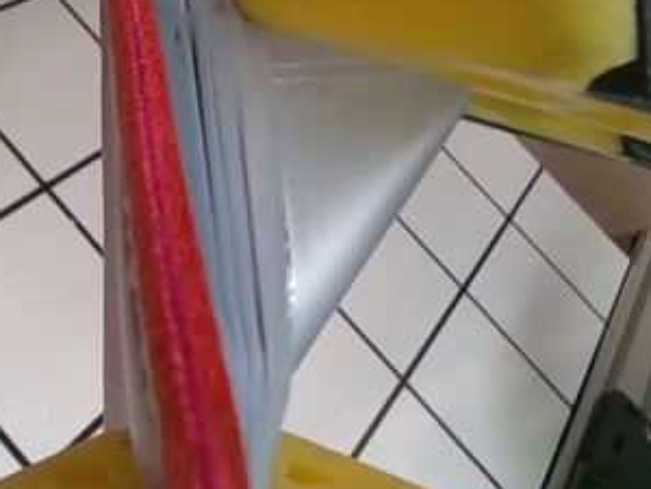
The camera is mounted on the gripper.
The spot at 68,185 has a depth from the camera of 41.5 cm.
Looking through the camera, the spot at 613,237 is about 79.4 cm away.
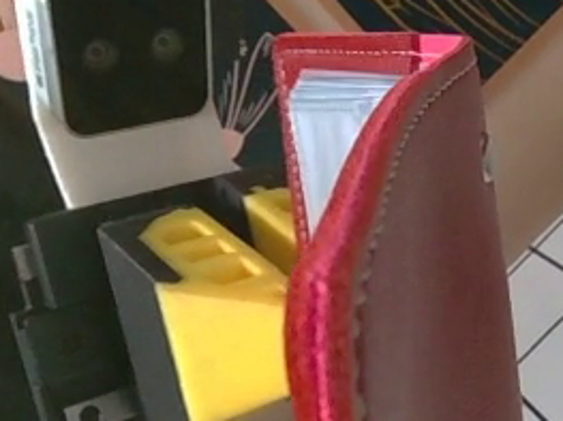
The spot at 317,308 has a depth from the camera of 6.5 cm.
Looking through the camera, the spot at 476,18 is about 75.7 cm away.
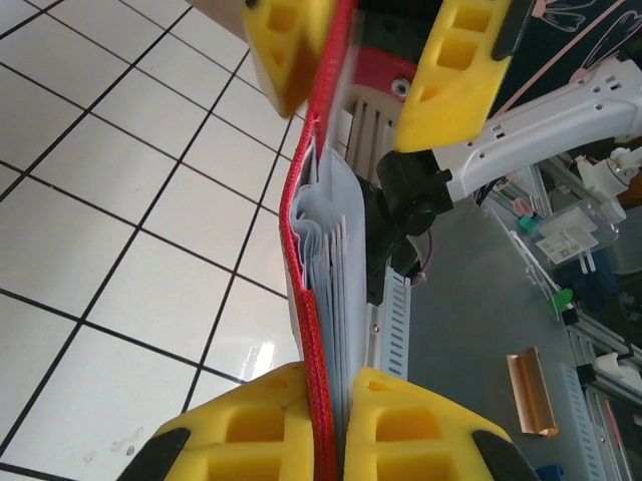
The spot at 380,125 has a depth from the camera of 72.2 cm.
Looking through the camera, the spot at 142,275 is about 35.0 cm away.
